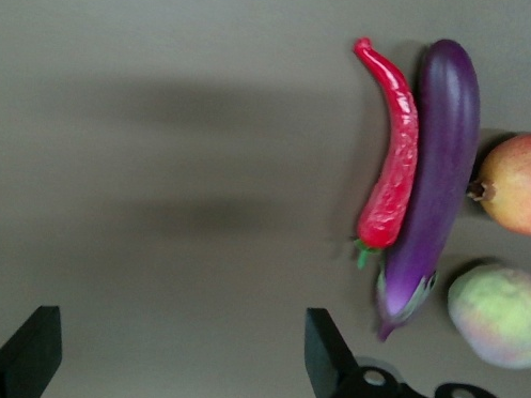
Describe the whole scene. A red chili pepper and a purple eggplant lie side by side on a plain grey surface. To their right are a reddish-orange round fruit and a pale green and pink peach-like fruit, both cut off by the edge of the photo. Two black gripper fingers show along the bottom.
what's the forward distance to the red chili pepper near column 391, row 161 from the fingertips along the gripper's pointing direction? 14.9 cm.
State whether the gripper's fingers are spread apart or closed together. The gripper's fingers are spread apart.
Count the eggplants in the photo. There is one eggplant.
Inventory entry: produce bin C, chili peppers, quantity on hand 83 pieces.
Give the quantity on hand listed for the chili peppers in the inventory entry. The listed quantity on hand is 83 pieces.
